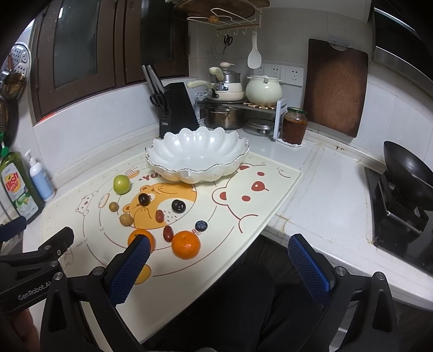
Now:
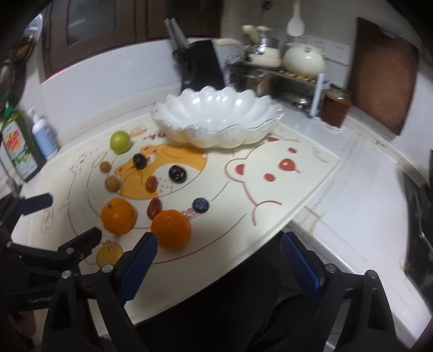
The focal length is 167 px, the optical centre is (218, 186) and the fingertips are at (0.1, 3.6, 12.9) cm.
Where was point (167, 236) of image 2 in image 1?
[185, 249]
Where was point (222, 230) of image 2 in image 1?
[219, 240]
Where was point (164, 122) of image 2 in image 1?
[159, 167]
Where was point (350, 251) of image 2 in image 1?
[317, 238]
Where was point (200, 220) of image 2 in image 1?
[203, 235]
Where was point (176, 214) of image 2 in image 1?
[189, 233]
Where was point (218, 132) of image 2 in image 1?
[203, 171]
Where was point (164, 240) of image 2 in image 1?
[183, 251]
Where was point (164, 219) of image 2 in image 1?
[181, 237]
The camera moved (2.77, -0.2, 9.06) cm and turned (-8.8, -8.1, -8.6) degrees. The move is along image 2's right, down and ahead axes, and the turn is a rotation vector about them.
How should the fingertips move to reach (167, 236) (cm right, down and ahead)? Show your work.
In image 1: (185, 249)
Lens distortion: small
Corrected for the turn = (185, 249) rotated by (8.8, 8.1, 8.6) degrees = (203, 217)
Disparity in x = 203 − 167 = 36 px
Pixels from centre = 203 − 218 = -15 px
Depth = (focal length × move right − pixels from centre × move ahead) / disparity = (167 × 2.77 − (-15) × 9.06) / 36 = (462.59 − (-135.9)) / 36 = 598.49 / 36 = 16.6 cm
Right of the camera ≈ -5.5 cm
Down from the camera ≈ 5.4 cm
From the fingertips = (right, down, depth) − fingertips = (-5.5, 5.4, 16.6) − (0.1, 3.6, 12.9) = (-5.6, 1.8, 3.7) cm
Is that point where the fingertips would close? no
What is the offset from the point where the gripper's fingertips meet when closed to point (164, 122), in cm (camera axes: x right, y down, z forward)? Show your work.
In image 1: (159, 167)
Lens distortion: too large to triangulate
Estimated depth ≈ 25.1 cm
Right of the camera ≈ -9.0 cm
Down from the camera ≈ -10.5 cm
From the fingertips = (right, down, depth) − fingertips = (-9.0, -10.5, 25.1) − (0.1, 3.6, 12.9) = (-9.1, -14.1, 12.2) cm
Is that point where the fingertips would close? no
